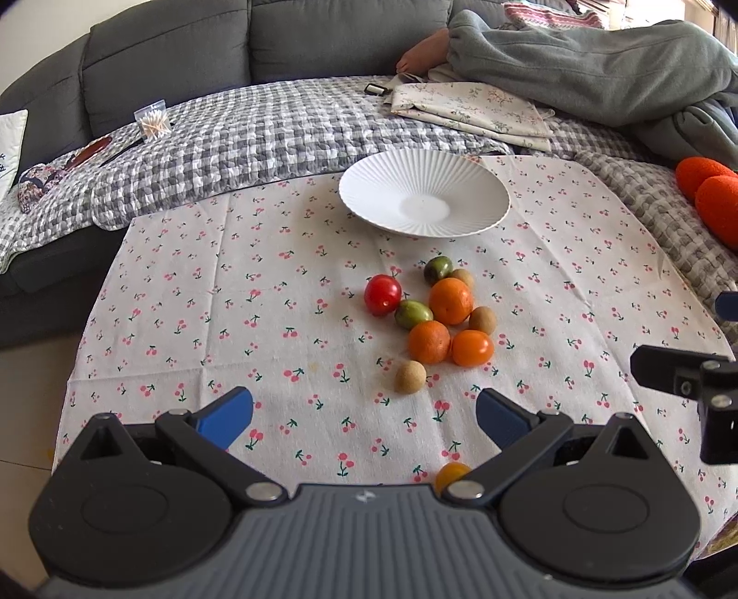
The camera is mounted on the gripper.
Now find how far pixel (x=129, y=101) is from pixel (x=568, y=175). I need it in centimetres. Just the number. 115.8
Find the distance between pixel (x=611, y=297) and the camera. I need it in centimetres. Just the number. 32.8
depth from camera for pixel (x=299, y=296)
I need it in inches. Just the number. 14.0
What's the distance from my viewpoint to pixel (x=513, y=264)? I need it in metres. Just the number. 0.367
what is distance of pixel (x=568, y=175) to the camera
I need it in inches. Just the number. 18.8
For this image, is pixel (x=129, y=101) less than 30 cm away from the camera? no
